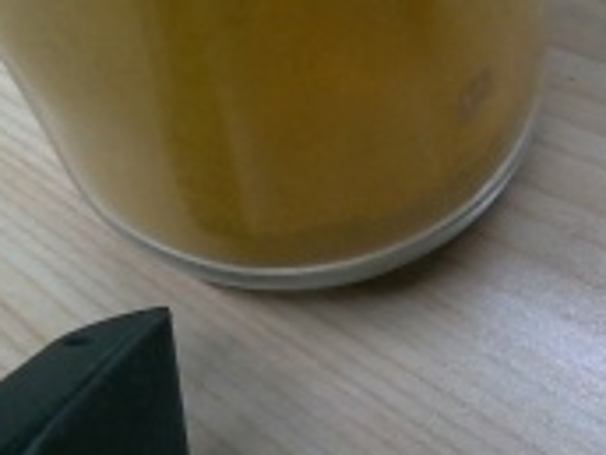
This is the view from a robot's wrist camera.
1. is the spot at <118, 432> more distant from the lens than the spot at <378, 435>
no
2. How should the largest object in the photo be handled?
Grip it gently and keep it upright.
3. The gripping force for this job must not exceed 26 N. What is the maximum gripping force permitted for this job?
The maximum gripping force permitted is 26 N.
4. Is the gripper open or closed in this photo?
This cannot be determined with certainty, because only one dark part, possibly a gripper finger, is visible at the lower left.
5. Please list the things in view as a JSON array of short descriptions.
["container with amber-yellow contents", "light wooden surface", "dark angular part at the lower left"]
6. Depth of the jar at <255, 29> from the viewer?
That's 7.5 centimetres.
